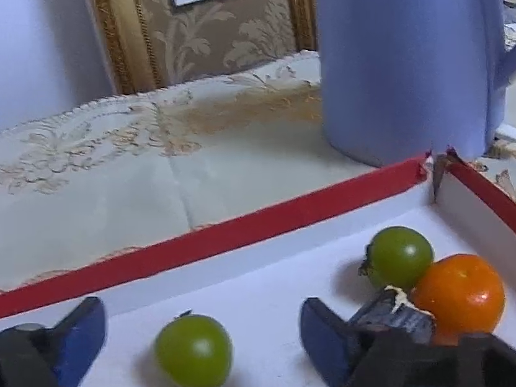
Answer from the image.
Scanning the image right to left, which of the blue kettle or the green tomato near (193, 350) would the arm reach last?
the green tomato
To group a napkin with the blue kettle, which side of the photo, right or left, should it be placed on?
right
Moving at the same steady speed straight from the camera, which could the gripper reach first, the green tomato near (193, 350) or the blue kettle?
the green tomato
